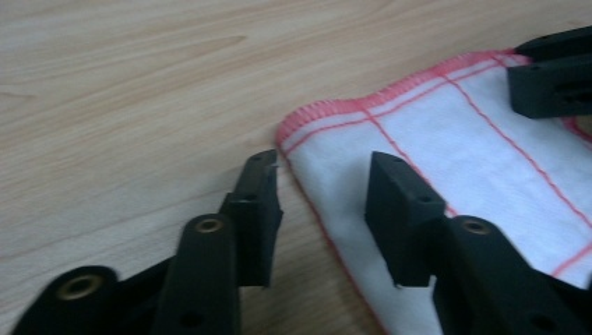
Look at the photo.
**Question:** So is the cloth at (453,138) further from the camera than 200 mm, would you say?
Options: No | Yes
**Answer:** No

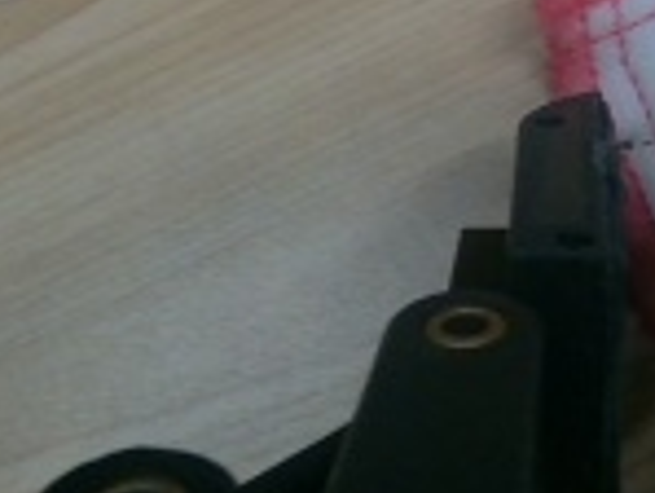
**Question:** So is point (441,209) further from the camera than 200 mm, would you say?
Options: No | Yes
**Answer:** No

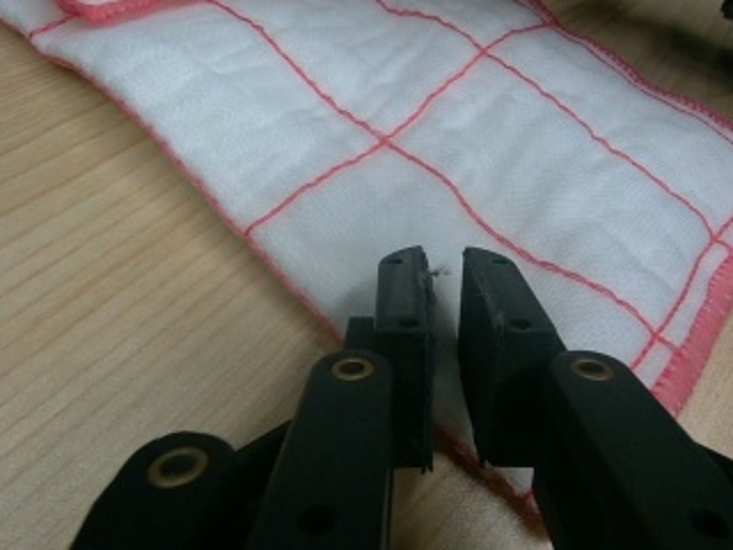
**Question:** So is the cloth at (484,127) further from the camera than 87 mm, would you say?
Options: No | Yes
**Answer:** Yes

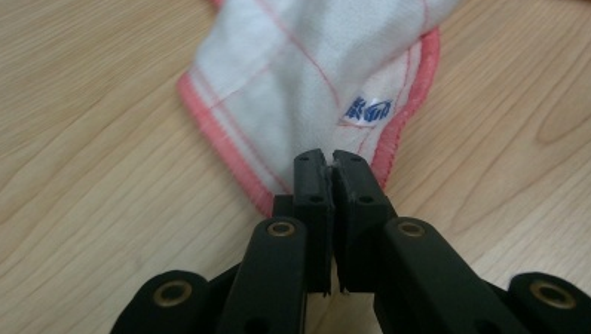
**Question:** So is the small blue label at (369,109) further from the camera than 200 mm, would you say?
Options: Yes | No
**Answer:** No

